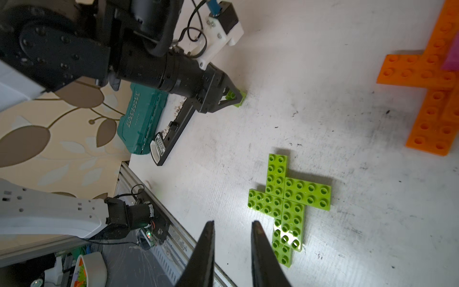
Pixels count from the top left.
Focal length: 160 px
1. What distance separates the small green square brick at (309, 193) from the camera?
Around 0.233 m
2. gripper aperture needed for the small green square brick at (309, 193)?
Around 0.031 m
